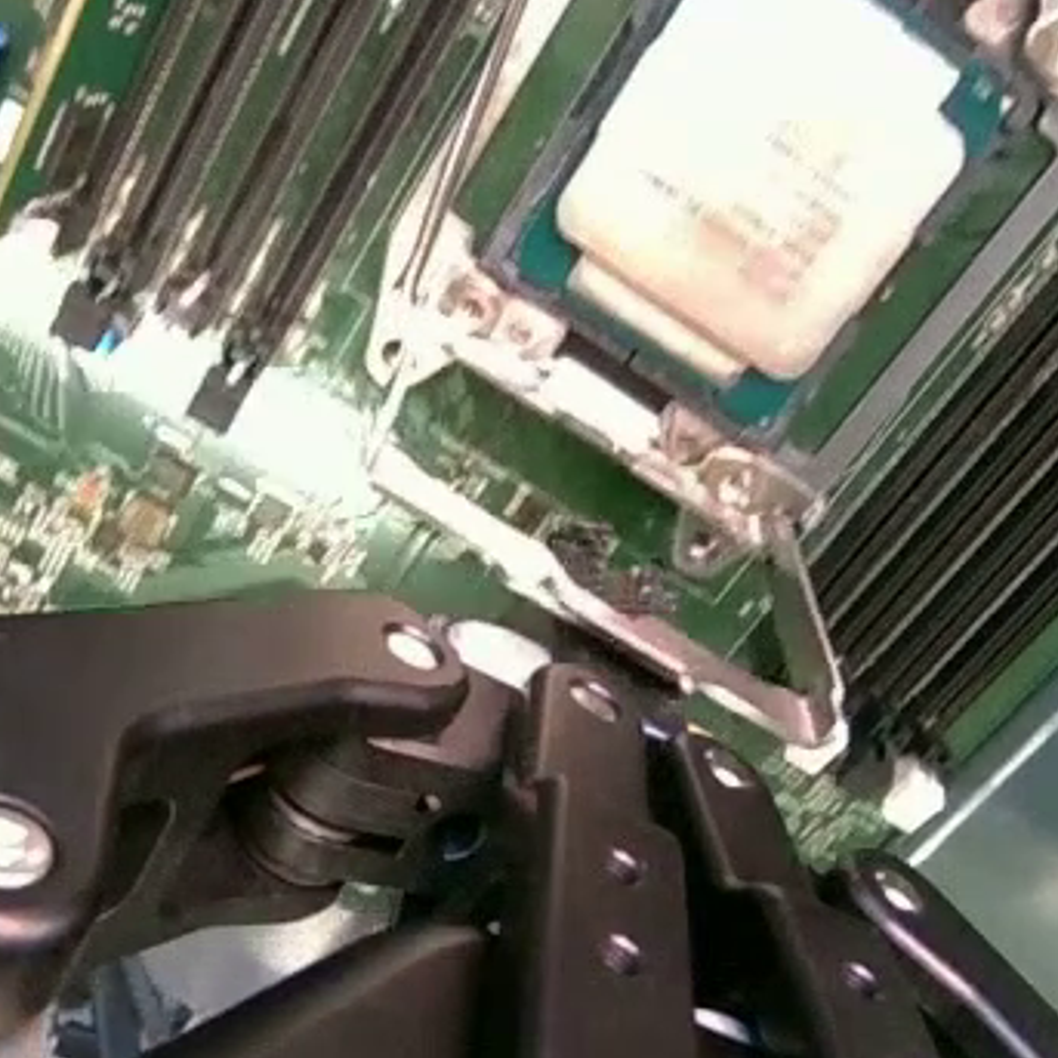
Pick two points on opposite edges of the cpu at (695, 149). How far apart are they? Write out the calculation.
Physical size: about 4.8 cm
Opposite edges: (592, 77), (884, 283)
Size in pixels = sqrt((884 - 592)^2 + (283 - 77)^2) = 357 px
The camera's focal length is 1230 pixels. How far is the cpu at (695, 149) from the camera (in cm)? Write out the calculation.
Depth = focal length * physical size / size in pixels = 1230 * 4.8 / 357 = 16.5 cm
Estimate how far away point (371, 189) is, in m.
0.168
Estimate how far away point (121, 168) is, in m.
0.165
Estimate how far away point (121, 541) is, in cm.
19.7
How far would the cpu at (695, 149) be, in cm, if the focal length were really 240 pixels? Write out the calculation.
Depth = focal length * physical size / size in pixels = 240 * 4.8 / 357 = 3.2 cm
